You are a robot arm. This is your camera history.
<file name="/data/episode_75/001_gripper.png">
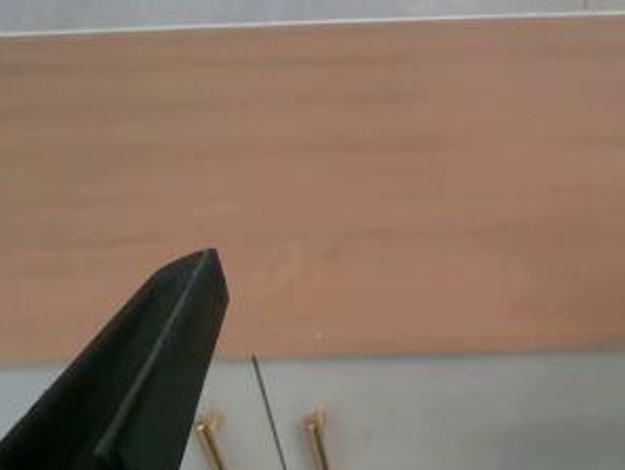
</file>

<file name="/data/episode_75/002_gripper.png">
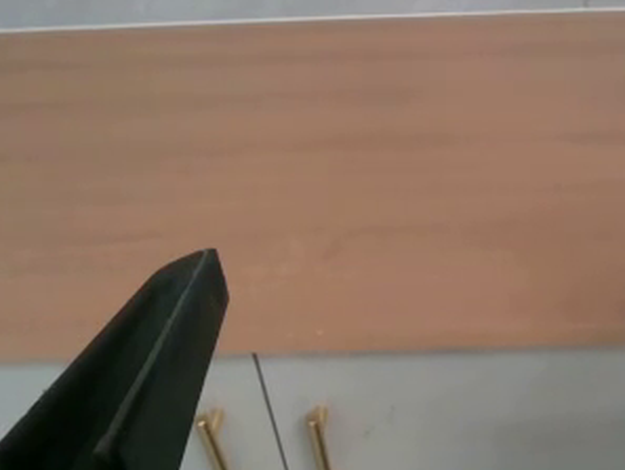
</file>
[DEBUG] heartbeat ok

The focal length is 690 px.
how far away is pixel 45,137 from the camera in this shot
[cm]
71.9
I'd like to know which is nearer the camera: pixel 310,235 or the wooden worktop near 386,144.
pixel 310,235
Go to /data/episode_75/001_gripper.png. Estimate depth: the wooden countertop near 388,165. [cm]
61.0
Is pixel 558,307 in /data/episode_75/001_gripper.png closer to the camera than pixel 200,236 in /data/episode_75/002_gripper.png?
yep
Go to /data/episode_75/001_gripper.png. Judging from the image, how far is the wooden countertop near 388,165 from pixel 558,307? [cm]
22.7
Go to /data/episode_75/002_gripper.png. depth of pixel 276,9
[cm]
94.6
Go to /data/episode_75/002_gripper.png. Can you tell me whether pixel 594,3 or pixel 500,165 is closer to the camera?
pixel 500,165
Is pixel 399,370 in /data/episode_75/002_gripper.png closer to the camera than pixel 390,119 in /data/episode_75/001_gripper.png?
yep
